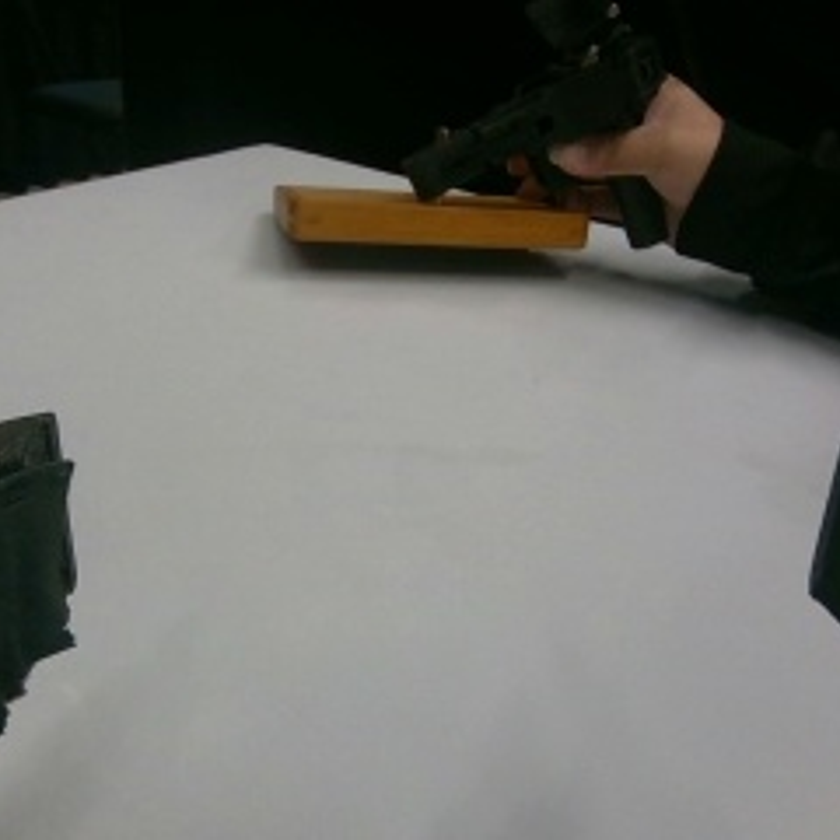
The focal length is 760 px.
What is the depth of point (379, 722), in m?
0.183
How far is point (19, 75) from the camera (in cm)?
205.3
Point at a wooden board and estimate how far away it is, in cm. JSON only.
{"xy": [327, 215], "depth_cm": 42.4}
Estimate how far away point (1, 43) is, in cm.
198.7
